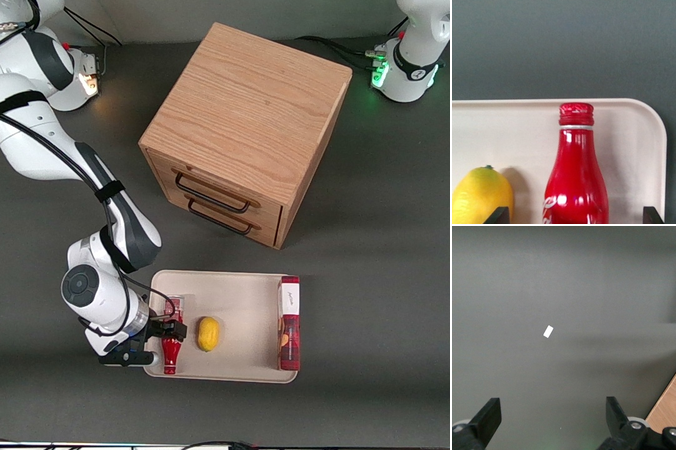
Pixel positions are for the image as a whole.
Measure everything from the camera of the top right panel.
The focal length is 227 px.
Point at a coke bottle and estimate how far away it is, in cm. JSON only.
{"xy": [575, 197], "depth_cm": 15.8}
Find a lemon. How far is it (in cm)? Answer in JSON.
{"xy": [478, 200], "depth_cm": 17.6}
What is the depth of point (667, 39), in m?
0.20
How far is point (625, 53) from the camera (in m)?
0.21
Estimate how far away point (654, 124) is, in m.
0.20
